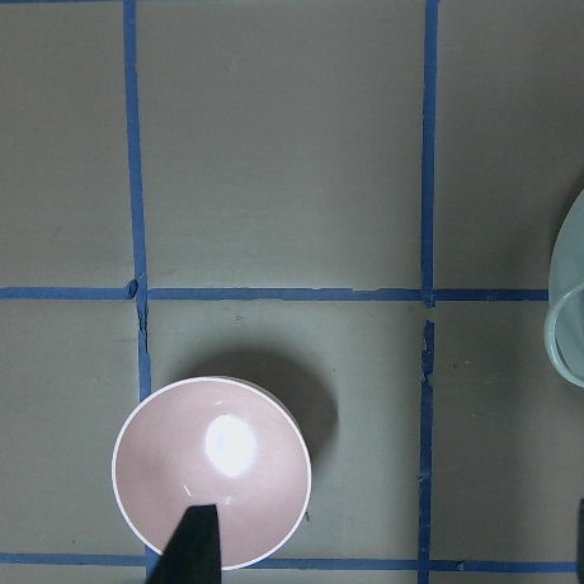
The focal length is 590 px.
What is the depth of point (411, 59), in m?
0.467
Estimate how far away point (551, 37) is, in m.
0.463
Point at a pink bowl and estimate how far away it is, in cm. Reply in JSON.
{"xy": [216, 441], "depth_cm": 49.9}
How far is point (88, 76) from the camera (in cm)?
47.4
